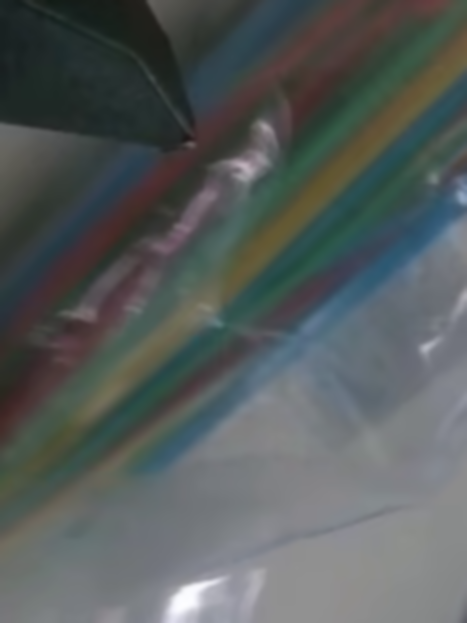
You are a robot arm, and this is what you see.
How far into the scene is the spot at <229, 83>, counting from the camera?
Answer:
About 4.6 inches.
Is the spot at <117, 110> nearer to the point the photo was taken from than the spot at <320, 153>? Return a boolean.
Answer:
True
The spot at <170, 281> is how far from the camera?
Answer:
About 4.6 inches.
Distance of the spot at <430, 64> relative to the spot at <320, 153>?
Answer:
About 0.8 inches.
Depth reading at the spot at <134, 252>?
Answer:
About 4.5 inches.
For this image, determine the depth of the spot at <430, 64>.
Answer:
About 4.9 inches.
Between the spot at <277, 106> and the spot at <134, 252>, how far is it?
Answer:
About 1.1 inches.
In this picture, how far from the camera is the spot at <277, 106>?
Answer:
About 4.7 inches.
